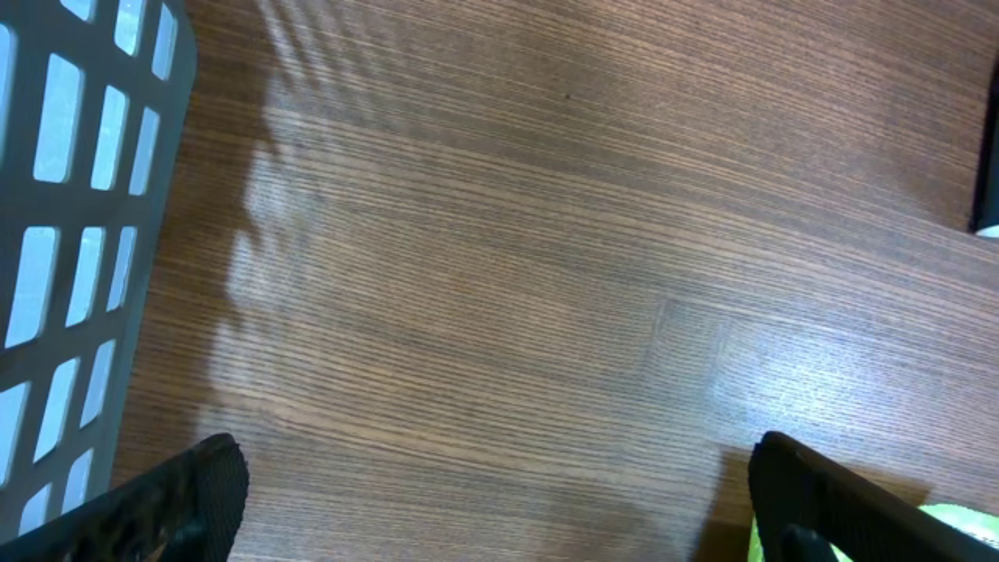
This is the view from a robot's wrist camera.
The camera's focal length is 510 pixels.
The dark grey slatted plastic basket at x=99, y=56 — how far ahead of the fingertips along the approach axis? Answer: 7.9 centimetres.
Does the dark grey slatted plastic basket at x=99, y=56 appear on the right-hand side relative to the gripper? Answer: No.
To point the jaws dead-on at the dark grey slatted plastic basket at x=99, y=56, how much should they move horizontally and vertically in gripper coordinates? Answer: Left: 11.0 centimetres; up: 6.7 centimetres.
